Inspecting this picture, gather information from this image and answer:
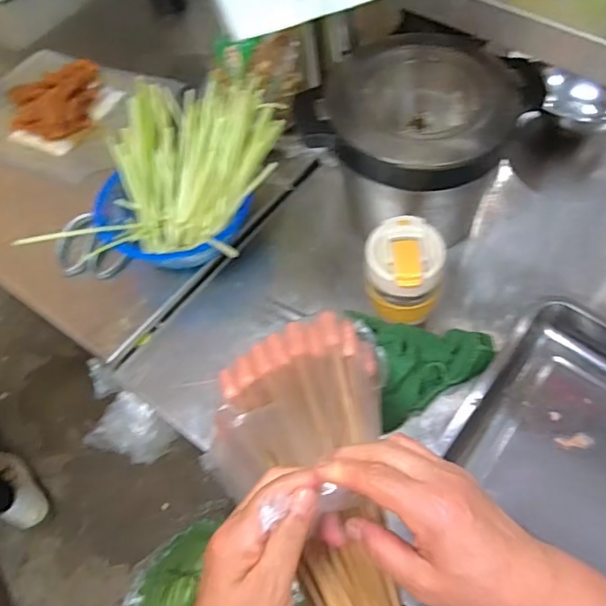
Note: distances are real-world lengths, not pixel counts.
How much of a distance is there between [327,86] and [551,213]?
337 mm

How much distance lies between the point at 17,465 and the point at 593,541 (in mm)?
1296

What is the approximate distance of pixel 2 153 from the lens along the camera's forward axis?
0.824 m

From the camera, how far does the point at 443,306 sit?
2.142ft

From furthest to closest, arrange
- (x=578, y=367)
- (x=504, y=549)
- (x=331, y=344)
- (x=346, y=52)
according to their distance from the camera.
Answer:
(x=346, y=52) → (x=578, y=367) → (x=331, y=344) → (x=504, y=549)

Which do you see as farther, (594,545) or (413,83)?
(413,83)

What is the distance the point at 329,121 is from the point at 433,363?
284 mm

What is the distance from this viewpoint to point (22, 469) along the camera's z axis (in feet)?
4.414

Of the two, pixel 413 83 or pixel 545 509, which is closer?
pixel 545 509

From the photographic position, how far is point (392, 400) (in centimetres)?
54.4

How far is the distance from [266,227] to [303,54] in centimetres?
22.8

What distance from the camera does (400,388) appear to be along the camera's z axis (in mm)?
542

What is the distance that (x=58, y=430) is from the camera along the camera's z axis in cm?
146.8

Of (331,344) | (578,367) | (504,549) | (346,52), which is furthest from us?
(346,52)

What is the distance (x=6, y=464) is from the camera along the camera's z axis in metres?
1.343

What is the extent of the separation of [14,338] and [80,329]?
1.132m

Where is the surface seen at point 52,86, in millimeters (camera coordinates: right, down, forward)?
(-365, -325, 838)

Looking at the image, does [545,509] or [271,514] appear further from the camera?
[545,509]

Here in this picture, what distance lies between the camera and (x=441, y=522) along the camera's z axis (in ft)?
0.899

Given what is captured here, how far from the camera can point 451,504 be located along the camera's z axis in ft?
0.905

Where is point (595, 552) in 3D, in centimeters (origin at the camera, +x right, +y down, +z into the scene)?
(29.9, 25.4, 48.9)

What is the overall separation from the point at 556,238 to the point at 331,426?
42.2cm

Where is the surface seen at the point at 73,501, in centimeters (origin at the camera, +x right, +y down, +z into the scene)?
(-53.1, 47.5, 133.3)
